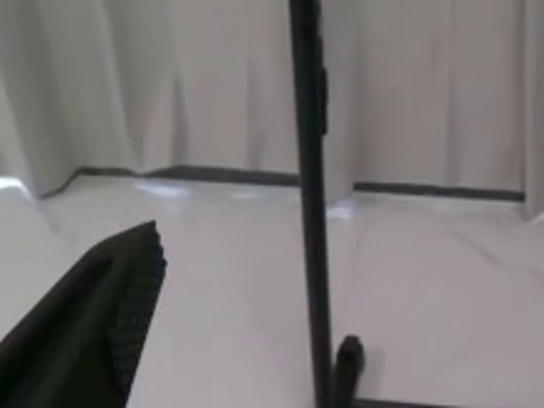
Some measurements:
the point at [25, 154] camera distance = 1.62m.
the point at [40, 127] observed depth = 1.63m.
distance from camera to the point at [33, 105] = 1.61m.
